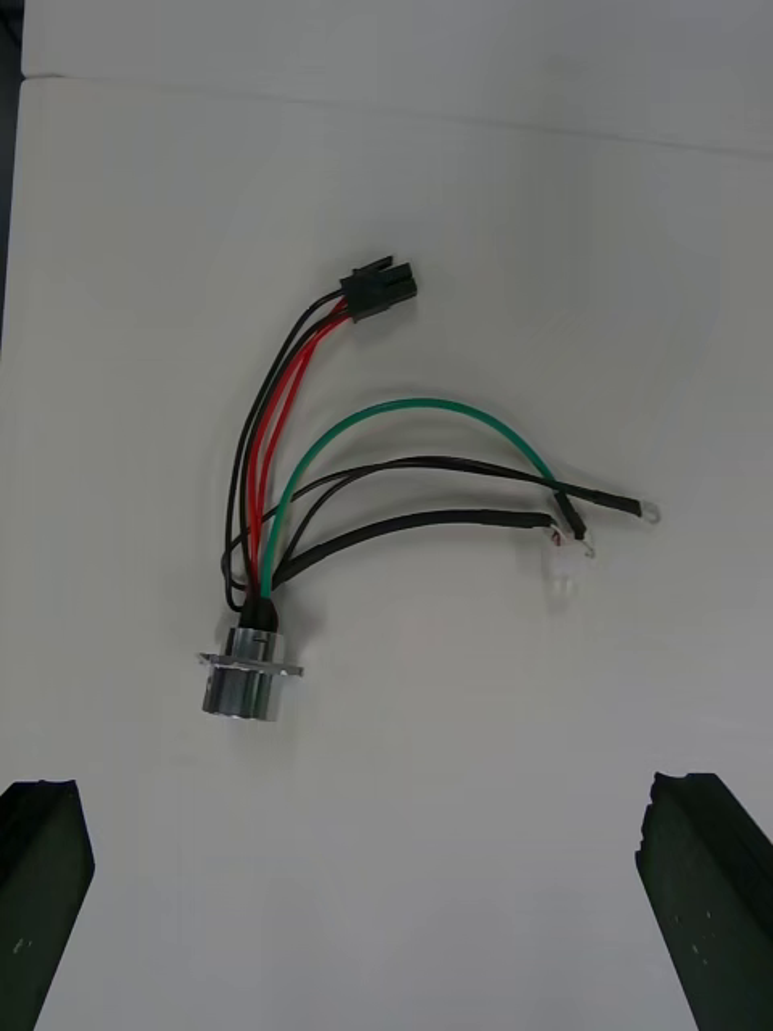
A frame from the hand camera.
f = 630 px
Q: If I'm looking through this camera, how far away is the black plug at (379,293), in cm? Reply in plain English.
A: In this image, the depth of the black plug at (379,293) is roughly 21.4cm.
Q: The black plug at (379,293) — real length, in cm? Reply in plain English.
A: The estimated length of the black plug at (379,293) is 2.5cm.
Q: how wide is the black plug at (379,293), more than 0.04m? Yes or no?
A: No
